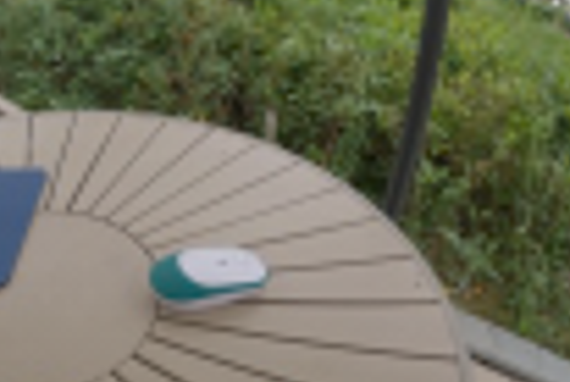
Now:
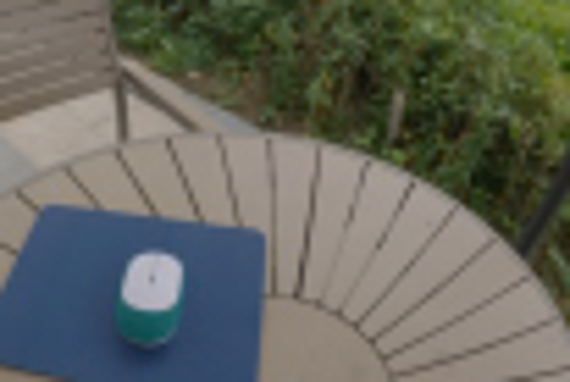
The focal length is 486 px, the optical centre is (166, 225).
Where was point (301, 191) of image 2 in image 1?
[94, 143]
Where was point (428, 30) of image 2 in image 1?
[291, 47]
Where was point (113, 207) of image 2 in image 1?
out of view
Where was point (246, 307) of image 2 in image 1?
[17, 218]
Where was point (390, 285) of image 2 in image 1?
[167, 198]
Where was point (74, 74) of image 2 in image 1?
out of view
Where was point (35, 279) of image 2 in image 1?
out of view
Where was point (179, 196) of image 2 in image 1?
out of view
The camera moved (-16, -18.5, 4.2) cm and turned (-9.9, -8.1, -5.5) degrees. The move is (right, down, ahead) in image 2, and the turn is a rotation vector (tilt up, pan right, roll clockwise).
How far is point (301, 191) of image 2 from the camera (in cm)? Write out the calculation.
Match in image 1: (94, 143)
Lens distortion: small
Without the rotation = (94, 143) rotated by (9.9, 8.1, 5.5) degrees = (174, 51)
Disparity in y = 51 - 191 = -140 px
Pixels from centre = 51 - 225 = -174 px
Depth = (focal length × move down - pixels from centre × move ahead) / disparity = (486 × (-18.5) - (-174) × 4.2) / (-140) = (-8991 - (-730.8)) / (-140) = -8260.2 / (-140) = 59.0 cm
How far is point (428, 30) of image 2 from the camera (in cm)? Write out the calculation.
Match in image 1: (291, 47)
Lens distortion: too large to triangulate
Depth by eye ≈ 141.3 cm
